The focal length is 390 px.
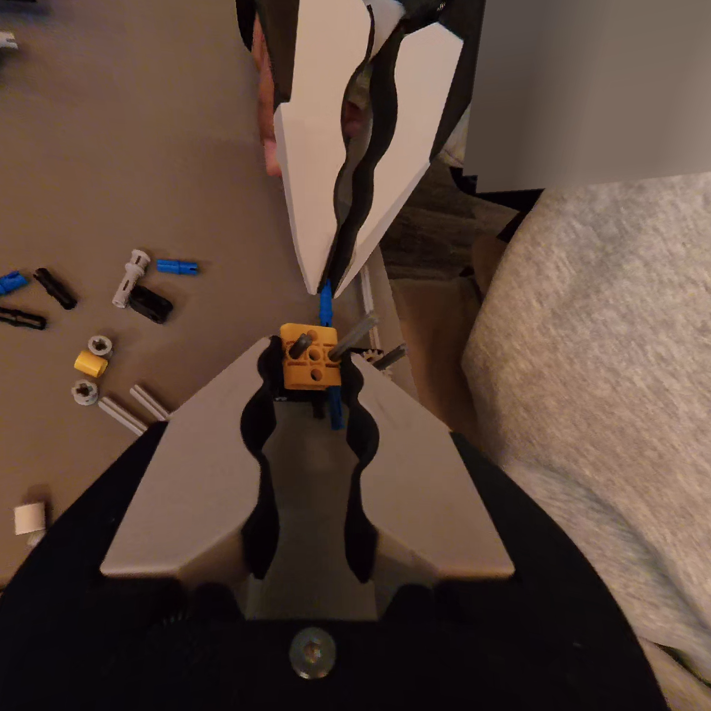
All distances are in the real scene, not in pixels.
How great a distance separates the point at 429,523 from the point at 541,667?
2.5cm

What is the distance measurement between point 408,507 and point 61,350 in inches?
5.18

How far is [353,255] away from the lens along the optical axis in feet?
0.52

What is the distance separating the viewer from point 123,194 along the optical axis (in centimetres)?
16.4

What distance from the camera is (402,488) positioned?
7.7 centimetres

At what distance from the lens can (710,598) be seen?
0.522ft

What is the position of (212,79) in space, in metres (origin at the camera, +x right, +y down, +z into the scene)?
(-0.077, -0.145, 0.213)

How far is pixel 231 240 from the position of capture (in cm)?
18.3

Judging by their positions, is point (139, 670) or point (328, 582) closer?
point (139, 670)

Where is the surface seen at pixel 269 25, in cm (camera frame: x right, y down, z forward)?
(-2.8, -10.1, 12.7)

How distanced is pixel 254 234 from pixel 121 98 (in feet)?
0.28

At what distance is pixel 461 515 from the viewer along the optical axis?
7.3cm

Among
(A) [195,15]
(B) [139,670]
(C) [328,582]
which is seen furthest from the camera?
(A) [195,15]

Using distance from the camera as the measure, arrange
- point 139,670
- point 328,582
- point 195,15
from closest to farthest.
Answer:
point 139,670
point 328,582
point 195,15

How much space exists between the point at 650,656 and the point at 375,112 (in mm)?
271

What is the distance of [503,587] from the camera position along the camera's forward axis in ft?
0.20

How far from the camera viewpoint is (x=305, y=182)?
14.4 cm

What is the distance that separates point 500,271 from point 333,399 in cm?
13.9

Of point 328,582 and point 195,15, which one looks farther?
point 195,15

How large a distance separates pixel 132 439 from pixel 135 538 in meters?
0.08

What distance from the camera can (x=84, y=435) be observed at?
0.12 m

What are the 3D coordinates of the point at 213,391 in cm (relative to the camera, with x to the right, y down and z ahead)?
(-3.9, 1.0, 10.3)
